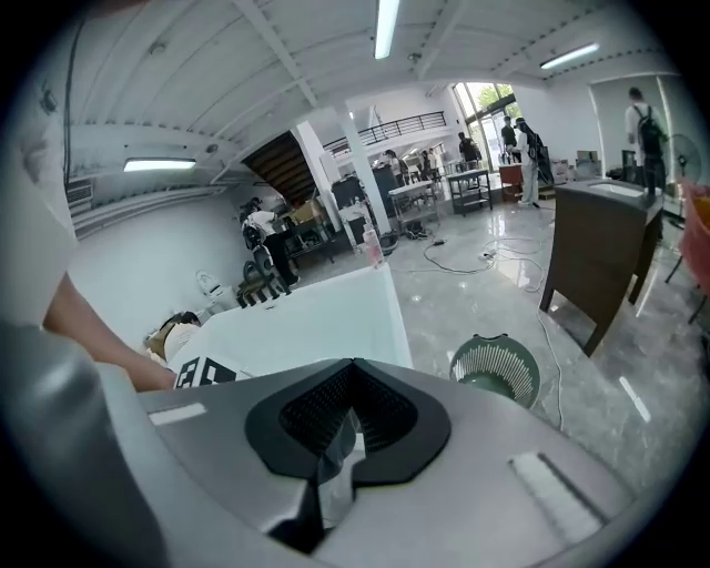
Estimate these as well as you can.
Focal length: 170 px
### Is the basket less than 0.2 m from the camera?
No

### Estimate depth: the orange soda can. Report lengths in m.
I don't see any orange soda can in this image.

